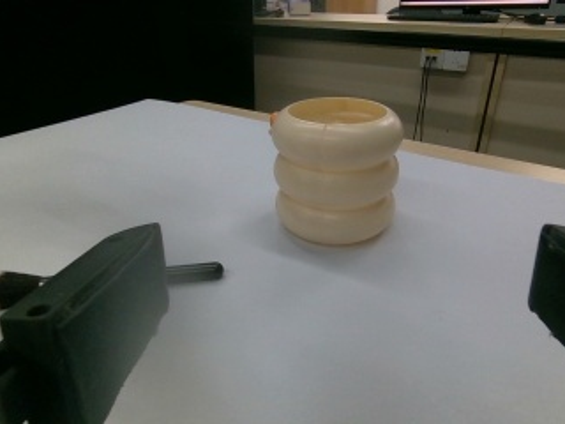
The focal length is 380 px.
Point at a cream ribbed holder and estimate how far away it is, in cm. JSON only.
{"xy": [336, 135], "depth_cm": 26.2}
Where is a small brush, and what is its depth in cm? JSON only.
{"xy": [11, 285], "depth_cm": 24.7}
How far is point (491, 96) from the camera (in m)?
1.408
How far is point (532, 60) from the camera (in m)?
1.308
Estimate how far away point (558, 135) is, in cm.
136.2
